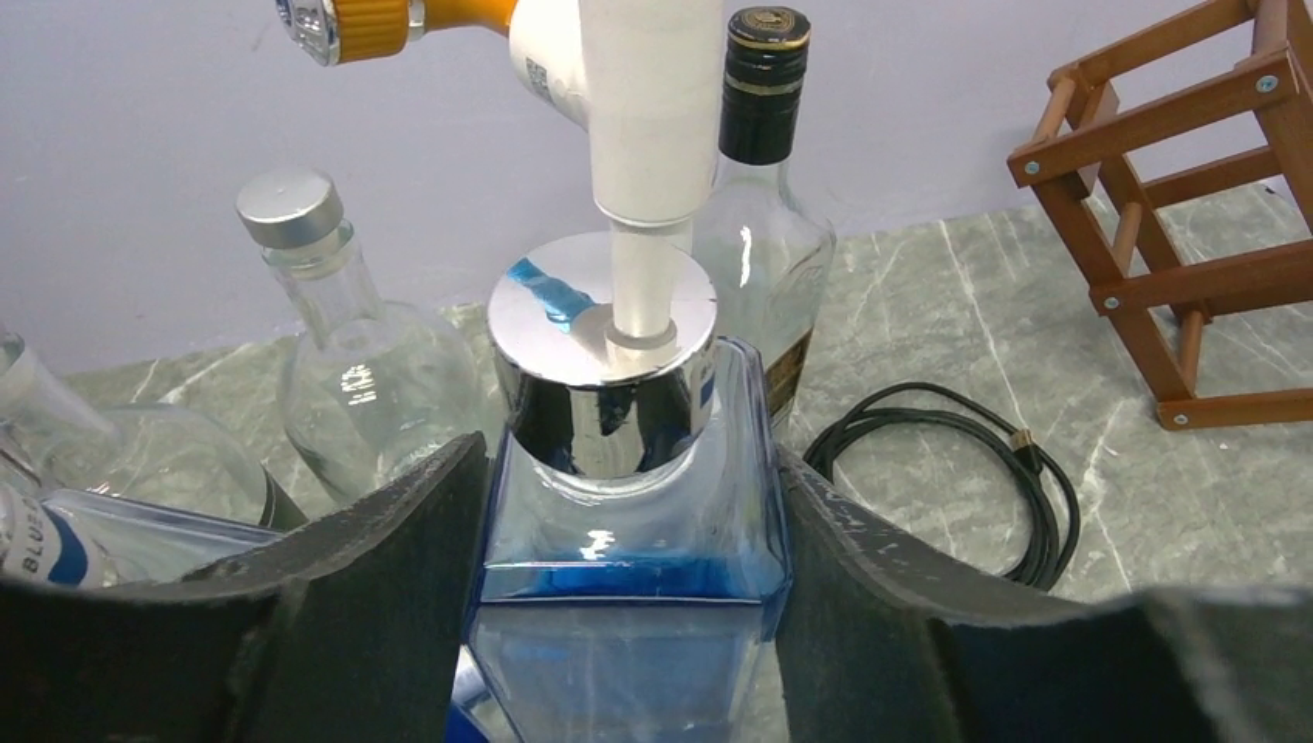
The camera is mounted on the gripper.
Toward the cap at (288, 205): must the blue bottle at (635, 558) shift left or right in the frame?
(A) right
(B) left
B
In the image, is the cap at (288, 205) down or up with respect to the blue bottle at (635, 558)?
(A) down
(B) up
B
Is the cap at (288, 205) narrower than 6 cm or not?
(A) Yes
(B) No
A
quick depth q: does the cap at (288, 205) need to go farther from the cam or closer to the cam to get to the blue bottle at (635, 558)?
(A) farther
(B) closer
B
